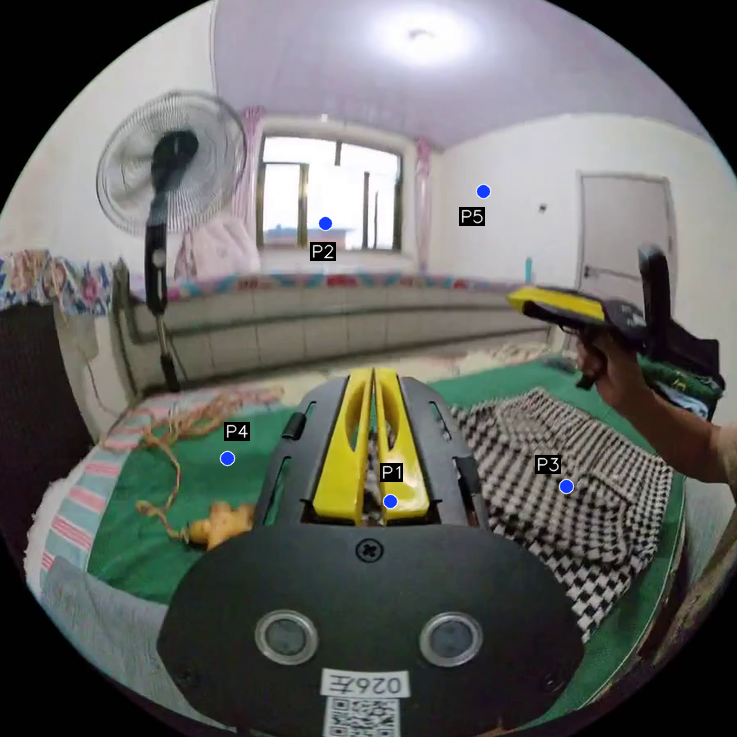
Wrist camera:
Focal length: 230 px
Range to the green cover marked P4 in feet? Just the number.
1
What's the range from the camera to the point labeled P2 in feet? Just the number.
8
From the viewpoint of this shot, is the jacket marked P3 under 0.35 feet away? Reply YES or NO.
NO
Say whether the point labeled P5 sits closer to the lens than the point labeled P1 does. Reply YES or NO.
NO
